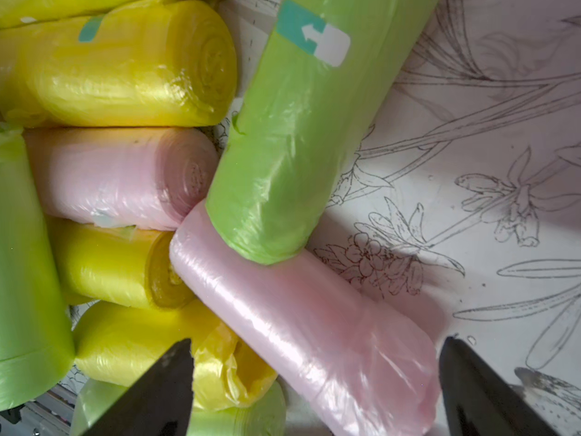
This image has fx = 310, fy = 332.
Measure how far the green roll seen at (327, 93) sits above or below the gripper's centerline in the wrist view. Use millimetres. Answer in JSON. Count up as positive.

{"up_mm": 66}

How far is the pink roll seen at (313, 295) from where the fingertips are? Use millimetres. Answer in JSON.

{"answer_mm": 45}

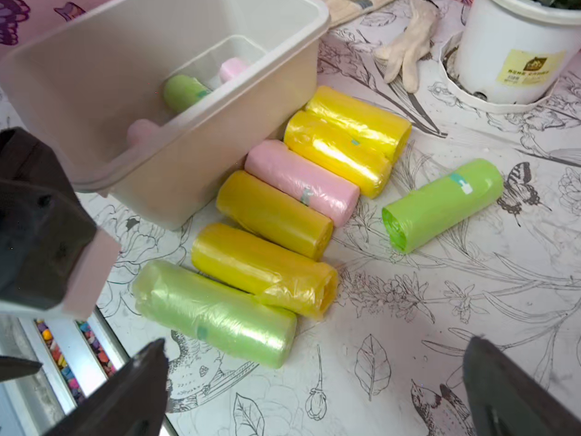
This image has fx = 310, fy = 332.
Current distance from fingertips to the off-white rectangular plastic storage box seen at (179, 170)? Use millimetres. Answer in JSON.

{"answer_mm": 248}

